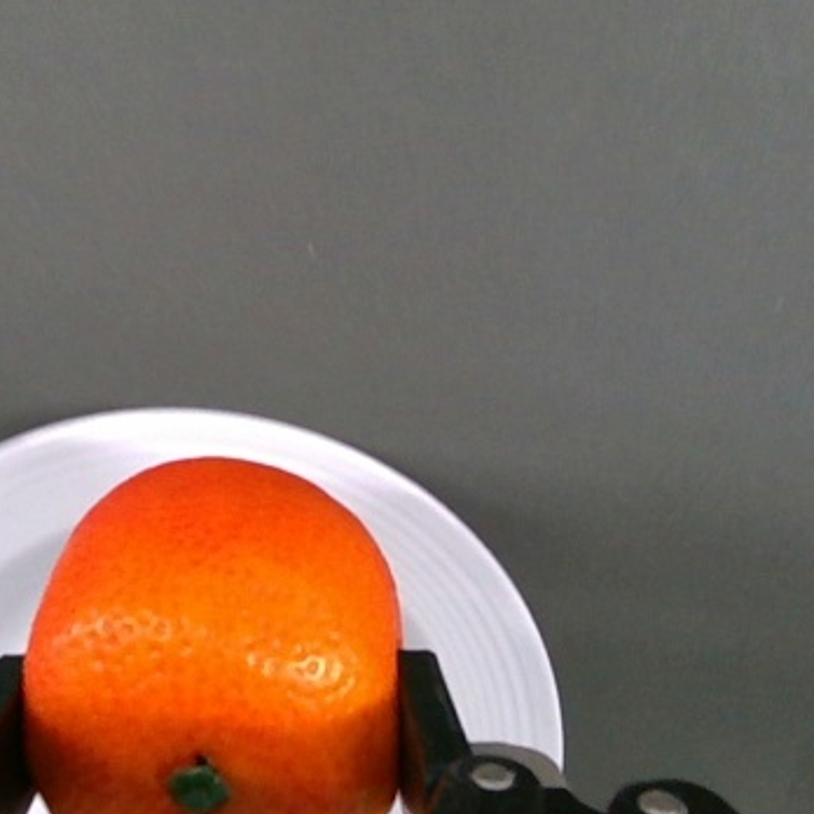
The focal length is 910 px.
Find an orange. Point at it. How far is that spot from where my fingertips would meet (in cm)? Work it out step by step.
Where the fingertips would meet: at (219, 733), depth ≈ 16.4 cm
Orange: at (214, 651), depth ≈ 12.7 cm
Ahead = object depth - fingertip depth = 12.7 - 16.4 = -3.7 cm
Right of the fingertips ≈ 0.2 cm
Down from the fingertips ≈ -2.6 cm
Distance = sqrt(ahead^2 + right^2 + down^2) = sqrt((-3.7)^2 + 0.2^2 + (-2.6)^2) = 4.5 cm
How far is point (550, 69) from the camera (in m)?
0.253
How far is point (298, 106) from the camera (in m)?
0.255
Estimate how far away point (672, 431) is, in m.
0.277
